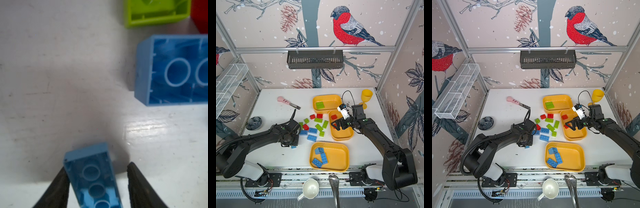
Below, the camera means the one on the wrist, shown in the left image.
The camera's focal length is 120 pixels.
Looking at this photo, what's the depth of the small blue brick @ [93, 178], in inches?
3.3 inches
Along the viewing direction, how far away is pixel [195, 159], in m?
0.104 metres
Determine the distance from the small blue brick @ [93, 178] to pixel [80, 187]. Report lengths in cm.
1.4 centimetres
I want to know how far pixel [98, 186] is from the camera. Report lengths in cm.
8.9 centimetres
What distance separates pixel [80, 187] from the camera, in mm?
88 millimetres
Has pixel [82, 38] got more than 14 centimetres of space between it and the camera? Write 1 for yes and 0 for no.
0
